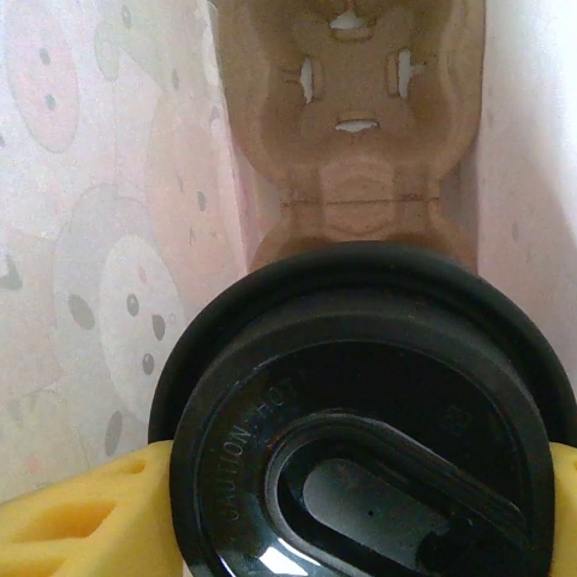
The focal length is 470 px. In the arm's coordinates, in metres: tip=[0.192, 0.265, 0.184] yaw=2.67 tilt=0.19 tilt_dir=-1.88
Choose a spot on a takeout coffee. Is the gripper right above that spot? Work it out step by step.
Takeout coffee: pixel (357, 422)
Spot straight below the gripper: (360, 472)
Offset right in the picture ≈ 0.000 m
Offset up in the picture ≈ 0.018 m
Picture right, in the arm's axes = (cos(yaw), sin(yaw)) = (cos(2.67), sin(2.67)) = (-0.891, 0.454)
Picture up, in the arm's axes = (-sin(yaw), cos(yaw)) = (-0.454, -0.891)
Move = offset right * picture right + offset up * picture up = 0.000 * (-0.891, 0.454) + 0.018 * (-0.454, -0.891) = (-0.008, -0.016) m
Goal = tip + move = (0.192, 0.265) + (-0.008, -0.016) = (0.184, 0.249) m
Length of the move = sqrt((-0.008)^2 + (-0.016)^2) = 0.018 m
Lined up (within 0.02 m)? 0.018 < 0.02, so yes
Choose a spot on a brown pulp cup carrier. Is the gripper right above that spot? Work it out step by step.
Brown pulp cup carrier: pixel (357, 120)
Spot straight below the gripper: (360, 472)
Offset right in the picture ≈ -0.005 m
Offset up in the picture ≈ 0.082 m
Picture right, in the arm's axes = (cos(yaw), sin(yaw)) = (cos(2.67), sin(2.67)) = (-0.891, 0.454)
Picture up, in the arm's axes = (-sin(yaw), cos(yaw)) = (-0.454, -0.891)
Move = offset right * picture right + offset up * picture up = -0.005 * (-0.891, 0.454) + 0.082 * (-0.454, -0.891) = (-0.033, -0.075) m
Goal = tip + move = (0.192, 0.265) + (-0.033, -0.075) = (0.159, 0.190) m
Length of the move = sqrt((-0.033)^2 + (-0.075)^2) = 0.082 m
Lined up (within 0.02 m)? 0.082 >= 0.02, so no
